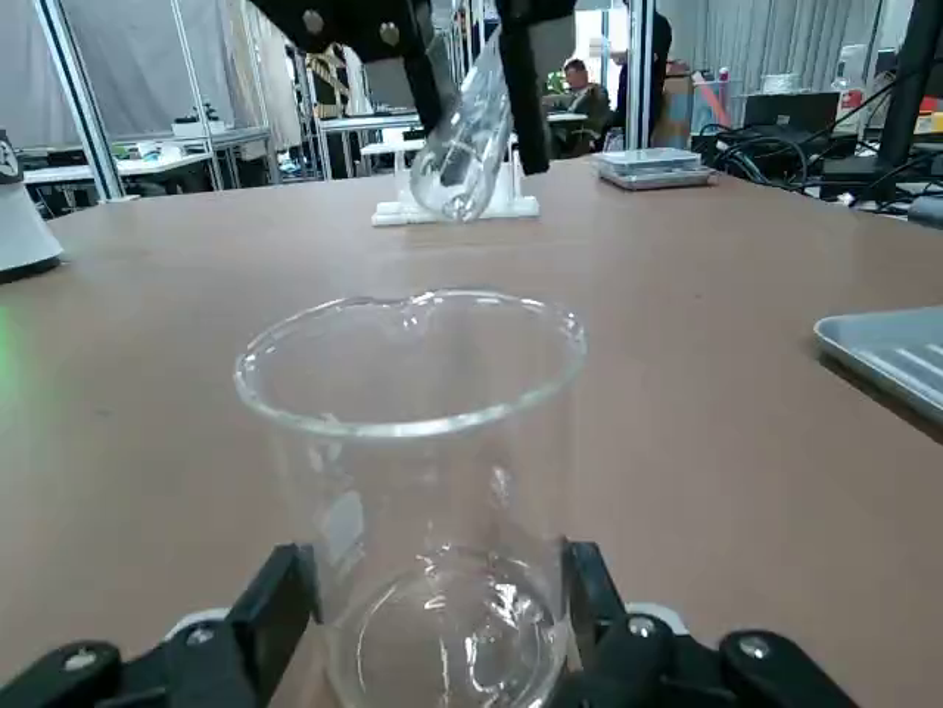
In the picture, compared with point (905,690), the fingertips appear higher.
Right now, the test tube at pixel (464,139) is 8.1 inches from the gripper tips.
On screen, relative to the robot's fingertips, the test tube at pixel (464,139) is higher.
